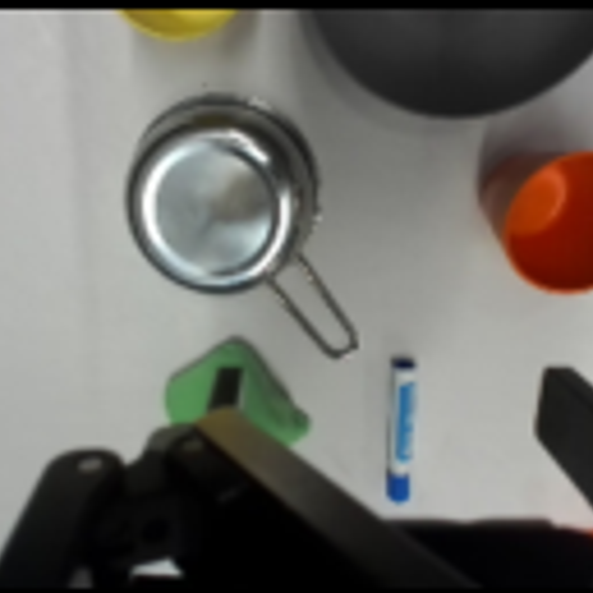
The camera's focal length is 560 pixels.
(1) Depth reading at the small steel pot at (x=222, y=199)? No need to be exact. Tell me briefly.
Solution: The small steel pot at (x=222, y=199) sits about 33 cm away.
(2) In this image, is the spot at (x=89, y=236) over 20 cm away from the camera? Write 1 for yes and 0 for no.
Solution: 1
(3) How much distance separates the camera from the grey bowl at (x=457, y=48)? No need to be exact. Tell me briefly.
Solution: It's about 34 cm away.
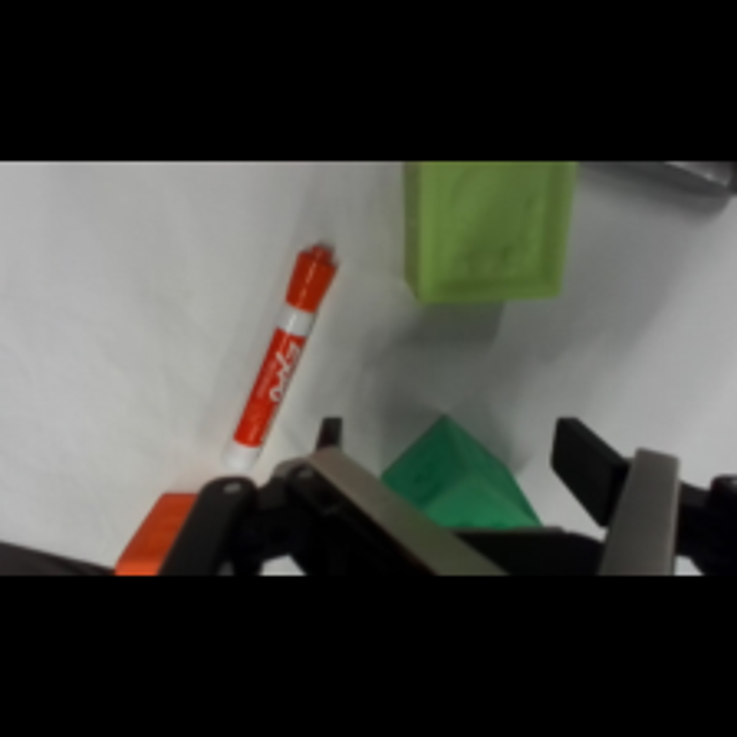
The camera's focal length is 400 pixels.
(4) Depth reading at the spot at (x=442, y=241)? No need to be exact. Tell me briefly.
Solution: The spot at (x=442, y=241) sits about 14 cm away.
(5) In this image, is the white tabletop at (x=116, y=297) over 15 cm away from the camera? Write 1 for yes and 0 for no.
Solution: 1
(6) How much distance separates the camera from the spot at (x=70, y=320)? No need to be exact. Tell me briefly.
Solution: It's about 19 cm away.
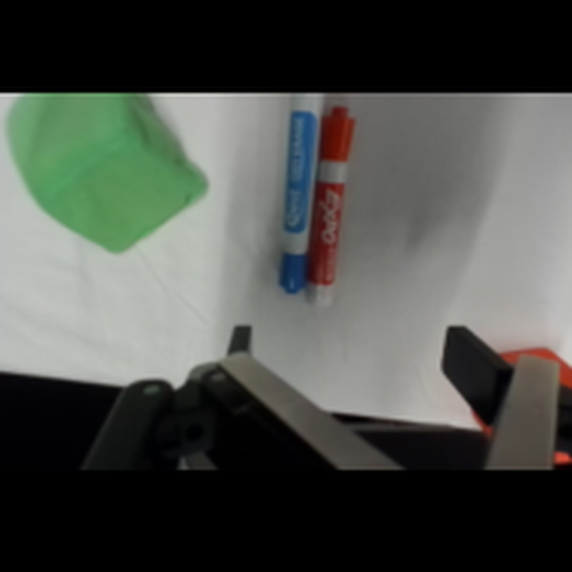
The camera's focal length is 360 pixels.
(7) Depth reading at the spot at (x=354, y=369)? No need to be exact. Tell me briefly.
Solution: The spot at (x=354, y=369) sits about 28 cm away.
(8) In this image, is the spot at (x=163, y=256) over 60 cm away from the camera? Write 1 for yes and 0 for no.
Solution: 0
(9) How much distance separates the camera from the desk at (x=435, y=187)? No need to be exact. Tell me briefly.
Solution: It's about 23 cm away.
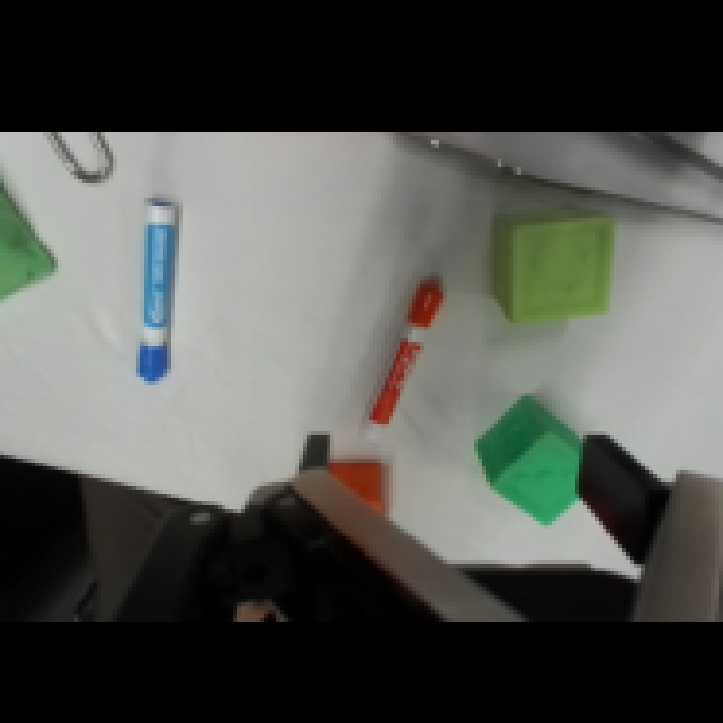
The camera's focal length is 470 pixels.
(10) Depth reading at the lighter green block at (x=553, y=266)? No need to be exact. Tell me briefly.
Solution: The lighter green block at (x=553, y=266) sits about 26 cm away.
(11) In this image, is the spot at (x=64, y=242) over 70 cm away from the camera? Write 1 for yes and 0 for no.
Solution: 0
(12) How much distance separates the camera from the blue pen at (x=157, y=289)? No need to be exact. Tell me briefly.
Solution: It's about 30 cm away.
